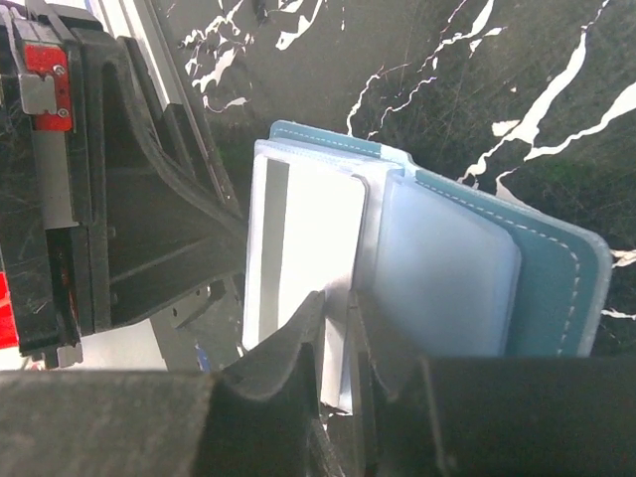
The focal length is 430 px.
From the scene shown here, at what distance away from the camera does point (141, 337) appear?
360mm

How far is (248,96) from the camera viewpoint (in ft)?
0.696

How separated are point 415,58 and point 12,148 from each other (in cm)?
11.8

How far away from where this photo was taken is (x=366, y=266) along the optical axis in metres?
0.138

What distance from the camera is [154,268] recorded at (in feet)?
0.572

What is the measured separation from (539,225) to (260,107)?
0.144 m

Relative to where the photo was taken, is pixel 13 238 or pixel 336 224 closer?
pixel 13 238

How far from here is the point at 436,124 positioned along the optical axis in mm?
138

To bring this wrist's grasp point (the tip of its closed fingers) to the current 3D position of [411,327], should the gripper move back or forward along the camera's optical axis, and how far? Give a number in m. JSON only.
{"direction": "back", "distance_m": 0.023}

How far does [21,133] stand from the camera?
10.8 centimetres

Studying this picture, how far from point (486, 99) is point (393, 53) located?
40 mm

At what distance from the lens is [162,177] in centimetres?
15.0

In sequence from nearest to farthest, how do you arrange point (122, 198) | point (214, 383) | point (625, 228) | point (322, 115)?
point (214, 383)
point (625, 228)
point (122, 198)
point (322, 115)

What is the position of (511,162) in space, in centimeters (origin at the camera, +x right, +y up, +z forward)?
(5.6, 2.2, 12.2)

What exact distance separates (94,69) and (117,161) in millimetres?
33

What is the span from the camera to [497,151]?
124 mm

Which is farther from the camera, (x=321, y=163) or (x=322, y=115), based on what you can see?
(x=322, y=115)

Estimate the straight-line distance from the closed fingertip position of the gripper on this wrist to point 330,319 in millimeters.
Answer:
11

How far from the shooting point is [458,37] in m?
0.129

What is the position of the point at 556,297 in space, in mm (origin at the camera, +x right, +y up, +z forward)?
(60, -15, 105)

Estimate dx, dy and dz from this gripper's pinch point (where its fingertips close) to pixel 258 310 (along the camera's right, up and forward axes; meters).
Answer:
(-0.024, -0.010, 0.027)

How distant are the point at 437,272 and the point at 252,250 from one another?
0.081 meters

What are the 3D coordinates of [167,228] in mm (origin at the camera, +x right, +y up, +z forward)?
(-58, 4, 169)

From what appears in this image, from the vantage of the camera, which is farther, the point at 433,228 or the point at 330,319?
the point at 330,319

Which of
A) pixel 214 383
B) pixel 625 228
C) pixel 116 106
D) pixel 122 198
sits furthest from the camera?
pixel 122 198

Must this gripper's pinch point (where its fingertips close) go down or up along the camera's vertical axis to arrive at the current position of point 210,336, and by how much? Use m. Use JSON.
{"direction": "down", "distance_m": 0.043}
